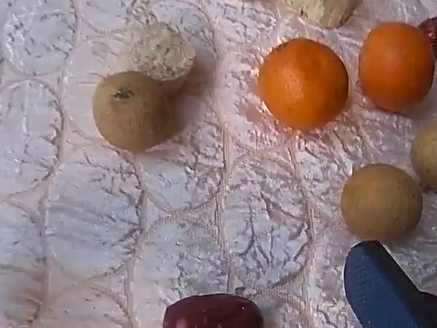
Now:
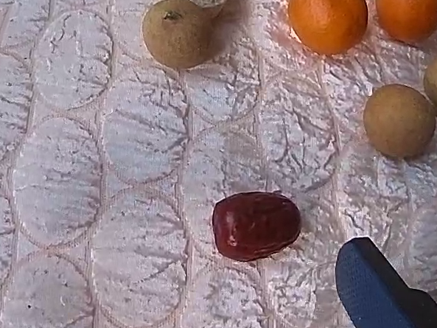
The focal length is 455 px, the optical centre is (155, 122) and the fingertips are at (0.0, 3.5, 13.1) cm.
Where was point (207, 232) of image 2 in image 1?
out of view
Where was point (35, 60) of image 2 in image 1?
out of view
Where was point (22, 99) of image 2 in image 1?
out of view
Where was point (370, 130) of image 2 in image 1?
[348, 217]
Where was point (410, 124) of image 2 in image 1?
[394, 213]
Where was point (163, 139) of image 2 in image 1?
[112, 231]
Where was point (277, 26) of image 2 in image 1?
[247, 98]
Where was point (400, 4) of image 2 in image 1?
[385, 70]
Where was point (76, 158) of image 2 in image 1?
[17, 248]
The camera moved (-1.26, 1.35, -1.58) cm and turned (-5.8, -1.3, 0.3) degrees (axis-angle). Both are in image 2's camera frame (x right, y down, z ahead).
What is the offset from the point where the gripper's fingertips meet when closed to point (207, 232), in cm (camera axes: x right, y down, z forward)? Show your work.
Same point in image 1: out of view, so can't triangulate
Depth by eye ≈ 14.4 cm
Right of the camera = (x - centre x) * depth / focal length = (207 - 155) * 14.4 / 455 = 1.6 cm
Down from the camera = (y - centre y) * depth / focal length = (232 - 122) * 14.4 / 455 = 3.5 cm
From the fingertips = (right, down, depth) - fingertips = (1.6, 3.5, 14.4) - (0.0, 3.5, 13.1) = (1.6, 0.0, 1.3) cm
Between the fingers? maybe
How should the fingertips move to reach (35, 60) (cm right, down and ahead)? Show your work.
Same point in image 1: out of view, so can't triangulate
Depth by eye ≈ 16.6 cm
Right of the camera = (x - centre x) * depth / focal length = (35 - 155) * 16.6 / 455 = -4.4 cm
Down from the camera = (y - centre y) * depth / focal length = (60 - 122) * 16.6 / 455 = -2.3 cm
From the fingertips = (right, down, depth) - fingertips = (-4.4, -2.3, 16.6) - (0.0, 3.5, 13.1) = (-4.4, -5.8, 3.5) cm
Between the fingers? no
